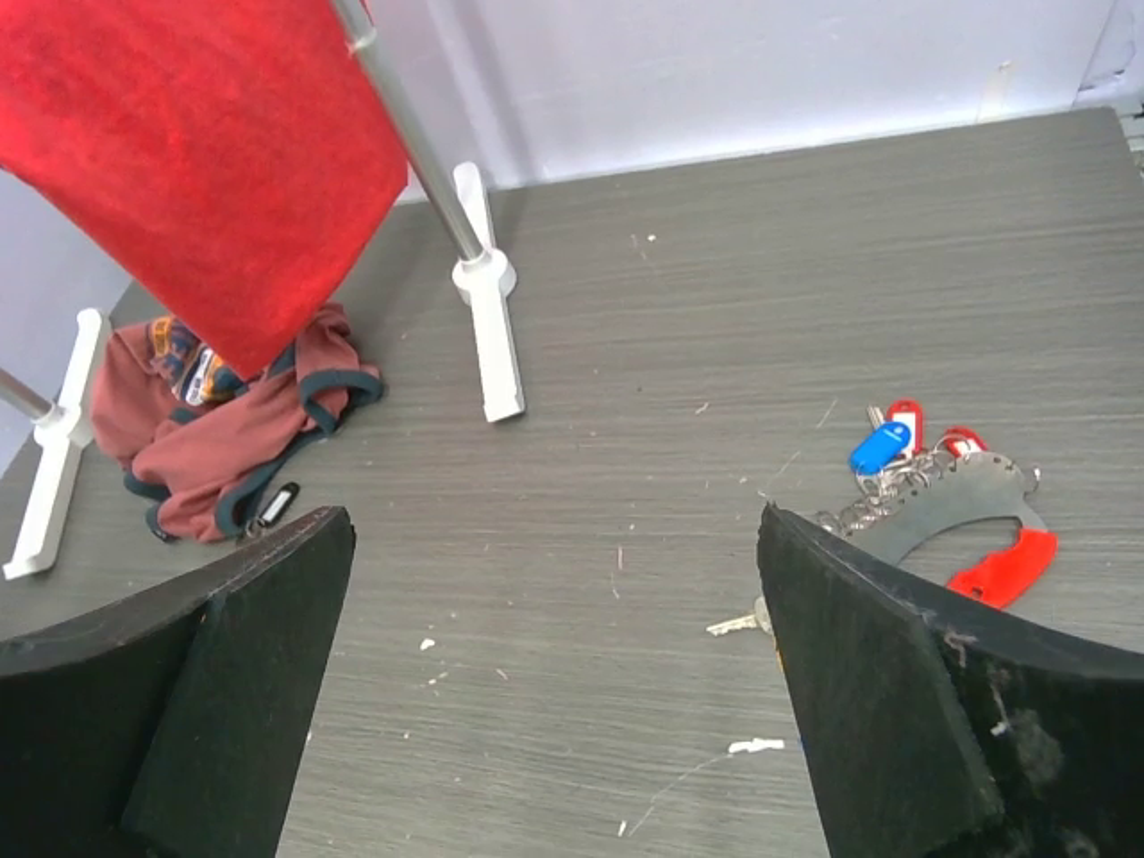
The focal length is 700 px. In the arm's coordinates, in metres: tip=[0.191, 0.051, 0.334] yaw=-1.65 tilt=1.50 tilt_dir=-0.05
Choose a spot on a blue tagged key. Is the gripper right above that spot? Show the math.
Blue tagged key: at (887, 438)
Spot straight below the gripper: (722, 782)
Offset right in the picture ~ 0.140 m
Offset up in the picture ~ 0.208 m
Picture right, in the arm's axes = (cos(yaw), sin(yaw)) = (cos(-1.65), sin(-1.65)) = (-0.079, -0.997)
Picture up, in the arm's axes = (-sin(yaw), cos(yaw)) = (0.997, -0.079)
Move = offset right * picture right + offset up * picture up = 0.140 * (-0.079, -0.997) + 0.208 * (0.997, -0.079) = (0.196, -0.156) m
Target = tip + move = (0.191, 0.051) + (0.196, -0.156) = (0.387, -0.105) m
Length of the move = sqrt(0.196**2 + (-0.156)**2) = 0.251 m
Lined up (within 0.02 m)? 0.251 >= 0.02, so no
